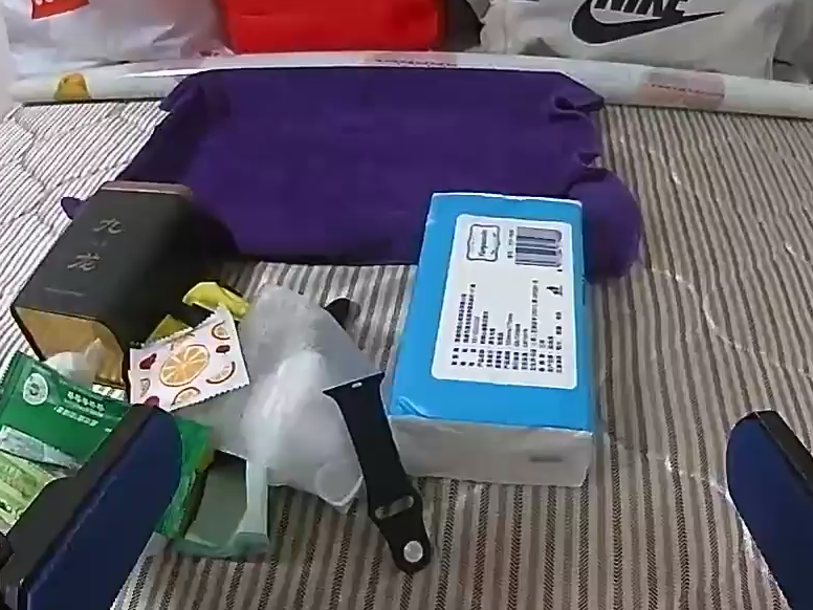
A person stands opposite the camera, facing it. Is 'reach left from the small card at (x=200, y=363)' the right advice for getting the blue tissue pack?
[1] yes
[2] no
[1] yes
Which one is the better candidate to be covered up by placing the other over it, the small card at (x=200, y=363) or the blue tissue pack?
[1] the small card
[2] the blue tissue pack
[1] the small card
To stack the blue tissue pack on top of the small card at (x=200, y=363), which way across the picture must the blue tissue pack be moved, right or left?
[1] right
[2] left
[2] left
